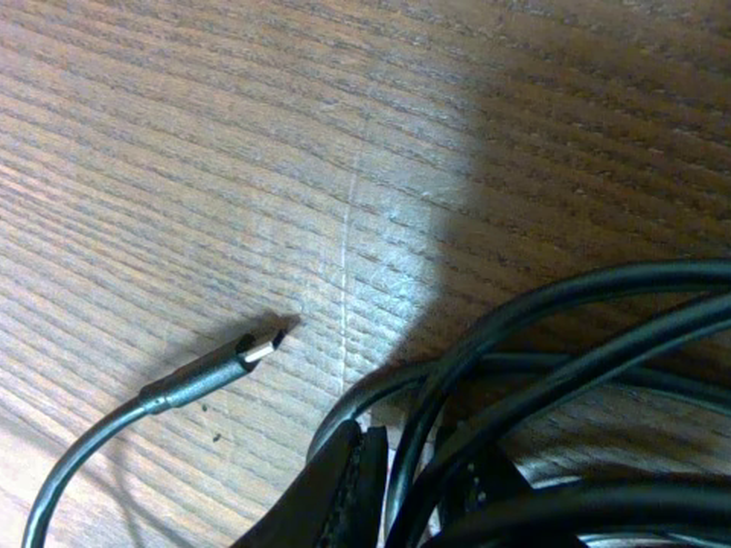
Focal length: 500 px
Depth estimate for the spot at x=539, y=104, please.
0.070 metres
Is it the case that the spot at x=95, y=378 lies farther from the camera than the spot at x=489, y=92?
Yes
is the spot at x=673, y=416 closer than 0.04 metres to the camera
No
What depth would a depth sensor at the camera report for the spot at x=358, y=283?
0.093 metres
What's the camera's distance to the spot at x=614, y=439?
0.082 metres
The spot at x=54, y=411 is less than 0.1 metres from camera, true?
No
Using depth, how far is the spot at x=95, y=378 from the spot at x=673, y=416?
0.134 metres
